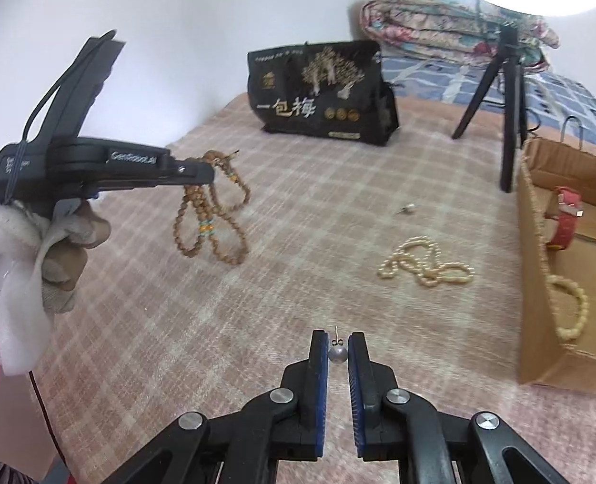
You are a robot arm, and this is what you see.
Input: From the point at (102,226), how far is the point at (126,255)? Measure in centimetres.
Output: 17.7cm
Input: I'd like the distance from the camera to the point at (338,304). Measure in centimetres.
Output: 21.3cm
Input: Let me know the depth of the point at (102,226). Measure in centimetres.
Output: 16.9cm
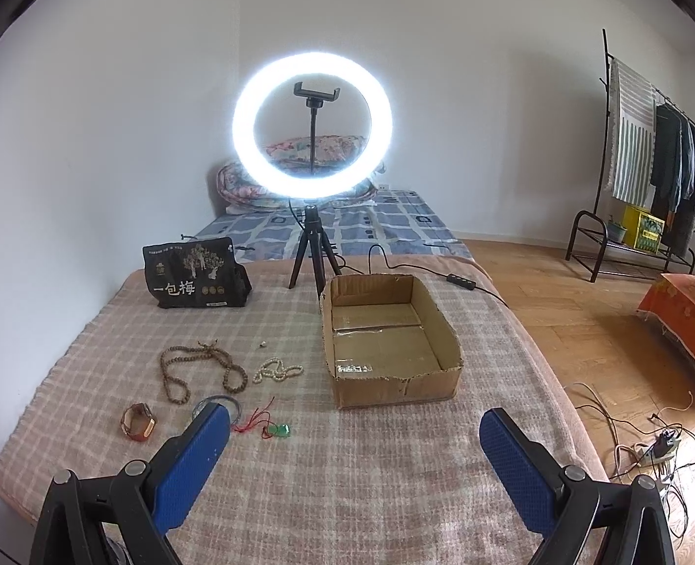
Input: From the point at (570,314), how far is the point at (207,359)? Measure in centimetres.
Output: 142.9cm
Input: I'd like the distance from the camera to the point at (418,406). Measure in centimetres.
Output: 36.4cm
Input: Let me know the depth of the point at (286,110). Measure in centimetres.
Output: 152.9cm
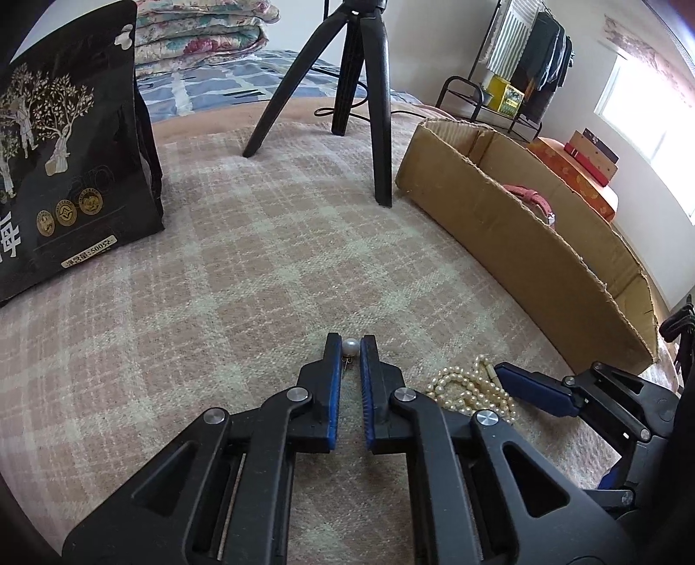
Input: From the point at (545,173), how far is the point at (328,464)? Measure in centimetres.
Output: 33.6cm
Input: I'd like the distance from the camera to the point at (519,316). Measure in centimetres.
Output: 15.9cm
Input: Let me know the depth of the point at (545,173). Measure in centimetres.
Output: 23.1cm
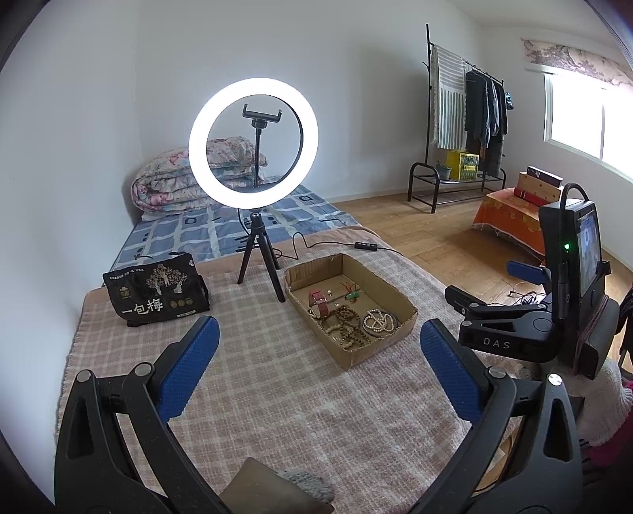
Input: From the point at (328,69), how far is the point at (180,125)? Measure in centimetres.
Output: 117.3cm
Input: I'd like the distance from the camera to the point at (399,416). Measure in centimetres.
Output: 29.2cm
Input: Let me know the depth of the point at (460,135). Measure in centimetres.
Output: 181.2cm
